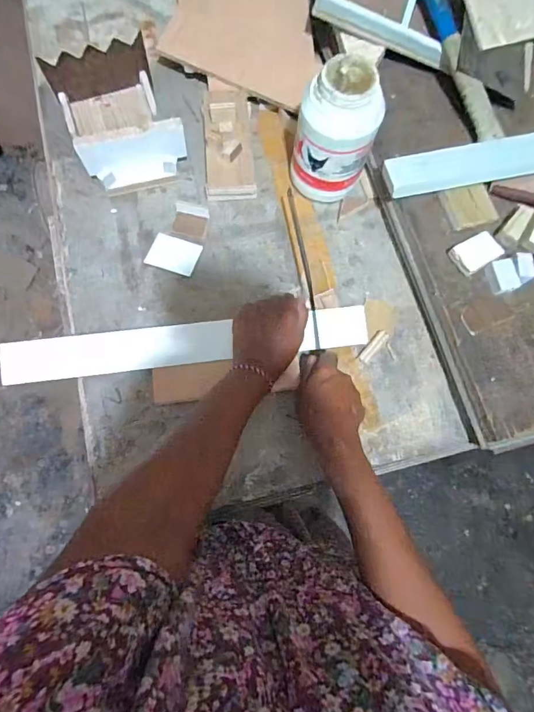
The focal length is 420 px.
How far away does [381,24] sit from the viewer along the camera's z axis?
55.7 cm

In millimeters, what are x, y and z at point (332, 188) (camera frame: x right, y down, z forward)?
(89, -229, 576)

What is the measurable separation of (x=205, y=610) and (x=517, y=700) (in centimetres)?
143.2

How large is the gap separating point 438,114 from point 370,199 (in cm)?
16.1

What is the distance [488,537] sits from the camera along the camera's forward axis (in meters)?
1.328

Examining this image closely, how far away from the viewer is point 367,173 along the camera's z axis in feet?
1.935

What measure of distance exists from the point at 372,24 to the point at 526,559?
1452mm

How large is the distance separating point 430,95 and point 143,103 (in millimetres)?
406

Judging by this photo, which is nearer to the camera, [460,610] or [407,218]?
[407,218]

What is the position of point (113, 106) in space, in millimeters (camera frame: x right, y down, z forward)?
(-211, -343, 574)

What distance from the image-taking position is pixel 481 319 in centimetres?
50.2

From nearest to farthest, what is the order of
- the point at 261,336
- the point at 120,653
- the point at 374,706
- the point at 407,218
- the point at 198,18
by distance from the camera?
the point at 120,653, the point at 374,706, the point at 261,336, the point at 407,218, the point at 198,18

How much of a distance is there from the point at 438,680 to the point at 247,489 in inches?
10.20

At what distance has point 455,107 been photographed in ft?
1.957

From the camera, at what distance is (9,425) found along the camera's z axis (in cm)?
134.7

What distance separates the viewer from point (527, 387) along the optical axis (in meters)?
0.488

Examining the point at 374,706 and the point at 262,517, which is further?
the point at 262,517

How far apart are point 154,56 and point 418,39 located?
0.402m

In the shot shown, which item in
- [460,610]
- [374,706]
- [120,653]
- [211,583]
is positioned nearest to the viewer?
[120,653]

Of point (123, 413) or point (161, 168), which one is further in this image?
point (161, 168)

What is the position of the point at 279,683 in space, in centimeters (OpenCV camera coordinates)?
(0.7, 19.8, 25.8)

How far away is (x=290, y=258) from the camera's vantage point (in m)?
0.574

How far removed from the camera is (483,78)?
1.846 feet
